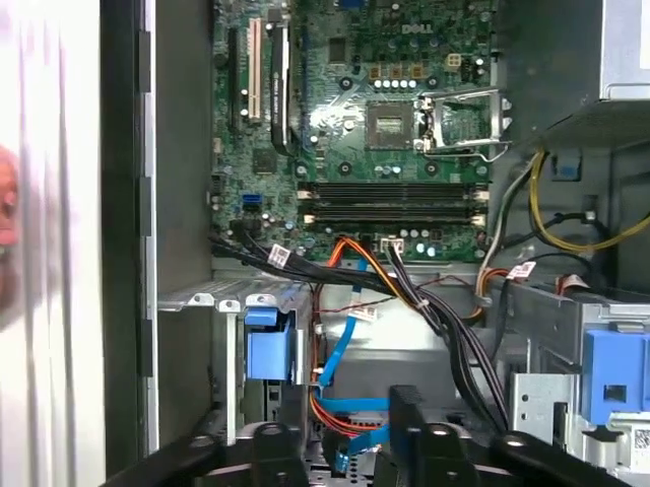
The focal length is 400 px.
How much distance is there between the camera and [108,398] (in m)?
0.213

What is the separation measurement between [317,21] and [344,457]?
34.2 cm

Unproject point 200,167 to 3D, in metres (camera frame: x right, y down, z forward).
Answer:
(-0.097, -0.064, 0.322)

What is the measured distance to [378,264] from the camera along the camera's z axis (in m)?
0.308

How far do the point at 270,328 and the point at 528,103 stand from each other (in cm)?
24.1

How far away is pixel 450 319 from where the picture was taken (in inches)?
11.53

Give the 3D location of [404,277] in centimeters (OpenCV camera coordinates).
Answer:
(6.2, 2.2, 30.6)

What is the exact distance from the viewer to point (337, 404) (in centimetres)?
27.5

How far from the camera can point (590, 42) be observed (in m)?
0.215

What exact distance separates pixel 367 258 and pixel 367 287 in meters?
0.023

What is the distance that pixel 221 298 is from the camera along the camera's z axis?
0.231 meters

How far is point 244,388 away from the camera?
0.231m

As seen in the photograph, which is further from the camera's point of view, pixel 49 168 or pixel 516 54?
pixel 49 168

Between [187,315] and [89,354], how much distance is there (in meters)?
0.164

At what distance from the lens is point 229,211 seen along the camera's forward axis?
365 mm

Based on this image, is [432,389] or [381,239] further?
[432,389]

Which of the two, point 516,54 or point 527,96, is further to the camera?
point 516,54
